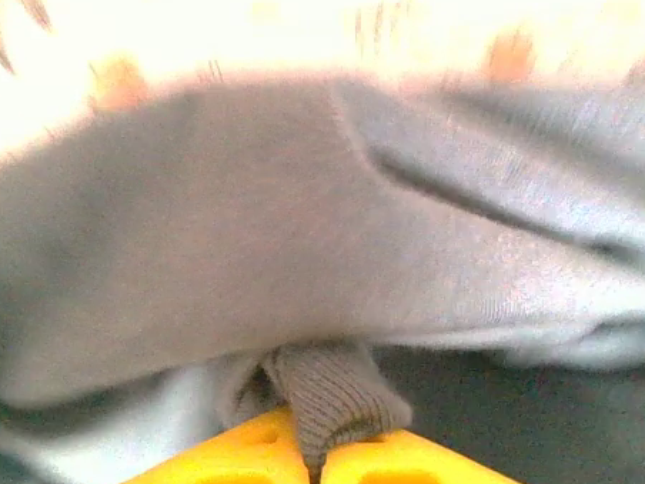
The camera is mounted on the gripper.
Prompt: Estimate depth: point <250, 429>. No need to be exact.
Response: approximately 83 mm

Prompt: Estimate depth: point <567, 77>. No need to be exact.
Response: approximately 203 mm

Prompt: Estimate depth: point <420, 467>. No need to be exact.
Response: approximately 72 mm

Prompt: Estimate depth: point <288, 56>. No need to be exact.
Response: approximately 193 mm

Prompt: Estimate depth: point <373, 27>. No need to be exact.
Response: approximately 195 mm

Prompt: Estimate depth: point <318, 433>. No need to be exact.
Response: approximately 79 mm

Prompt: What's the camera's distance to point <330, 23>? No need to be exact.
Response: approximately 193 mm

